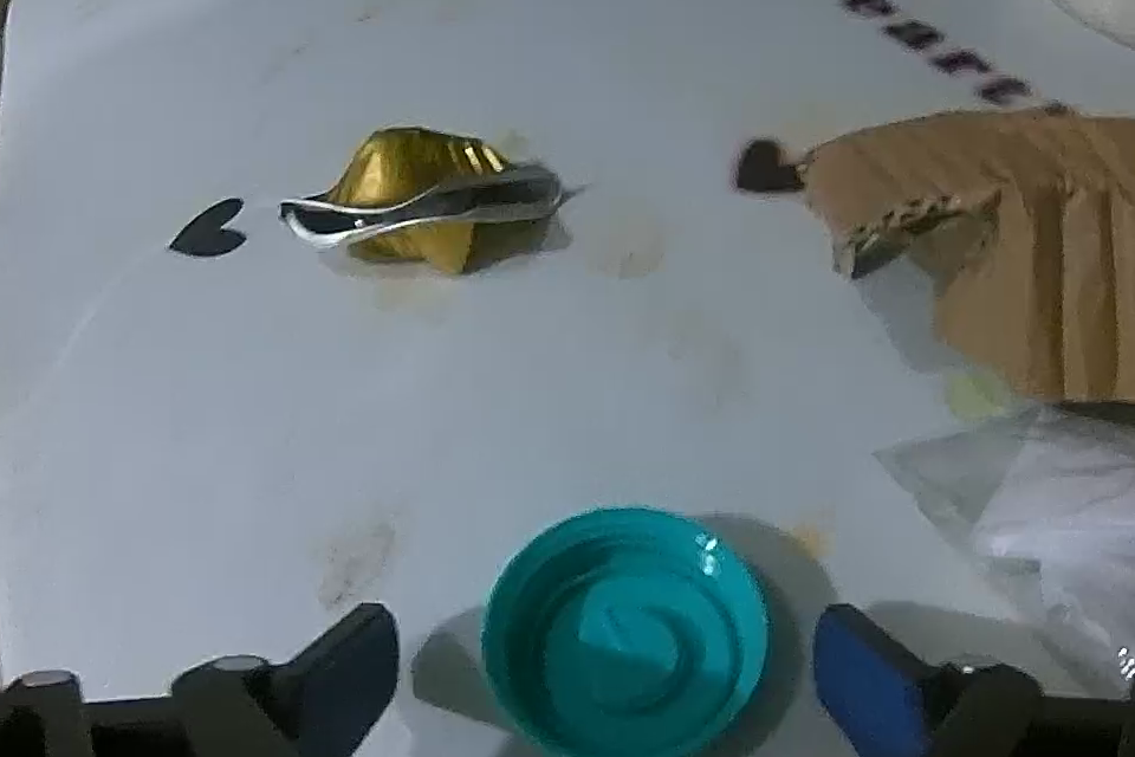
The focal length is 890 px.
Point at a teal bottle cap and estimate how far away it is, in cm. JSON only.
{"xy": [628, 642], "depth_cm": 16.1}
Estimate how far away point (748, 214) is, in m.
0.237
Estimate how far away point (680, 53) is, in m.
0.291
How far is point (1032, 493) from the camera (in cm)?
17.4
